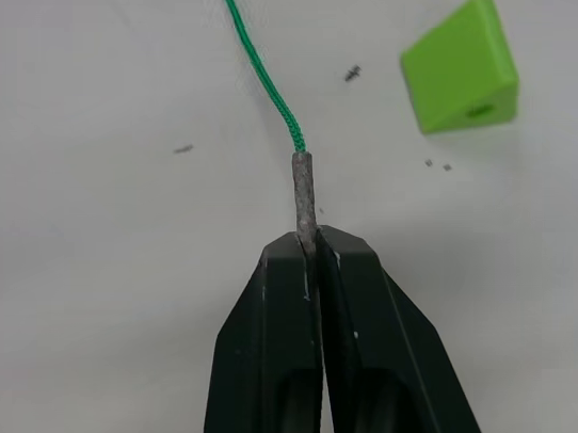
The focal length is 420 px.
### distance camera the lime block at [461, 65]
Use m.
about 0.127 m

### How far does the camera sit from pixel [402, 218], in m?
about 0.128 m

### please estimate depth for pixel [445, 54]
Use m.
about 0.131 m

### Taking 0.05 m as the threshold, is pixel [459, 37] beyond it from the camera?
yep

